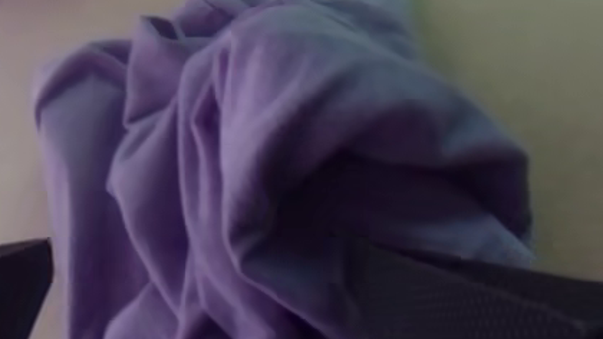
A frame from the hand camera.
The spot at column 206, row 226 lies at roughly 0.14 meters from the camera.
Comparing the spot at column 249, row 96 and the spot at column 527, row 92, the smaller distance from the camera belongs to the spot at column 249, row 96.
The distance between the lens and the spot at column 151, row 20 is 0.19 meters.
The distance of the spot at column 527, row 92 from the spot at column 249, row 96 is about 0.12 meters.
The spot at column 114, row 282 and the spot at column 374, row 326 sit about 0.13 meters from each other.
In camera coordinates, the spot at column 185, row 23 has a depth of 0.21 meters.
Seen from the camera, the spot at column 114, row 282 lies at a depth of 0.19 meters.
